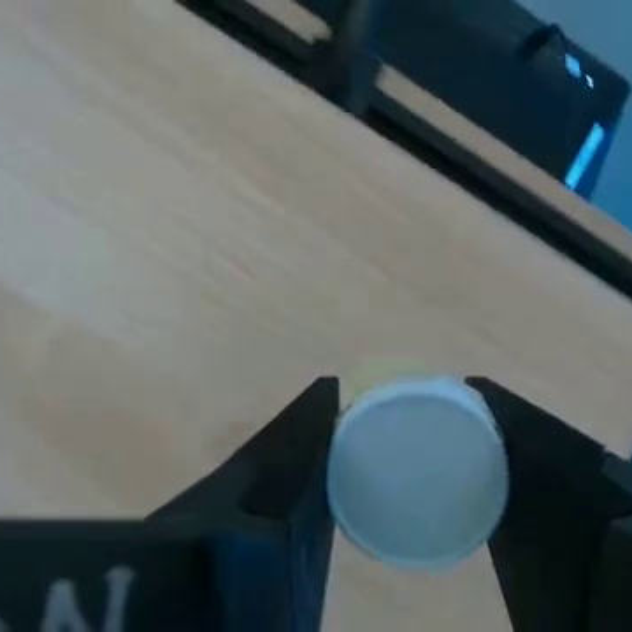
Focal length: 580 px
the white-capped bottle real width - 25 mm
